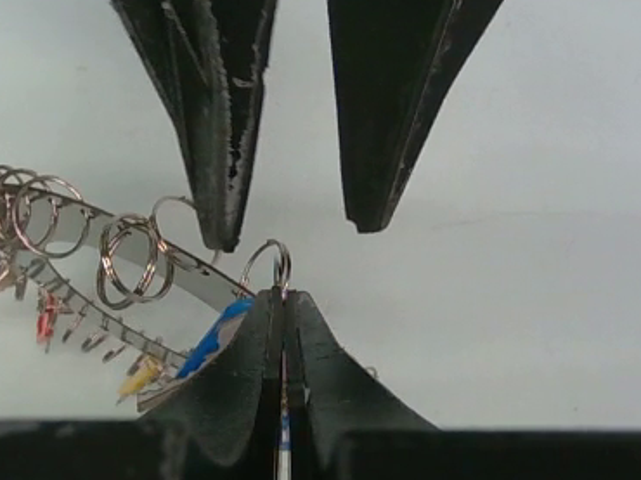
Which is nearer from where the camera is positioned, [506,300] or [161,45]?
[161,45]

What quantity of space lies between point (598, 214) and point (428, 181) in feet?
0.581

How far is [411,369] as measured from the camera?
0.468 m

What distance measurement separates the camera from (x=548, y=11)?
629 millimetres

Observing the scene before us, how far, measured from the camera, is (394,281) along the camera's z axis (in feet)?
1.573

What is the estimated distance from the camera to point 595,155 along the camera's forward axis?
23.98 inches

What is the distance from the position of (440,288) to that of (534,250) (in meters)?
0.102

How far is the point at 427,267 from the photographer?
0.495 m

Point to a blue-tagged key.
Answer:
(222,330)

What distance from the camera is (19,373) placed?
355 millimetres

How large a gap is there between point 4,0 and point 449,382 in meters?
0.382

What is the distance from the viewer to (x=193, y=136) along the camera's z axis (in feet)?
0.453

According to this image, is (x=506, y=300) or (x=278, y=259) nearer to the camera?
(x=278, y=259)

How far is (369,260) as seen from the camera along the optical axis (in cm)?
47.4

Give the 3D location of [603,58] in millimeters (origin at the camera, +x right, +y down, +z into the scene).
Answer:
(268, -173, 649)

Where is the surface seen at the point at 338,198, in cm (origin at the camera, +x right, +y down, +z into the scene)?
(1.2, -2.9, 47.5)

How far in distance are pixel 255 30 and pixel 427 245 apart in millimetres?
394

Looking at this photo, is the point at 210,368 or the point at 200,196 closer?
the point at 210,368
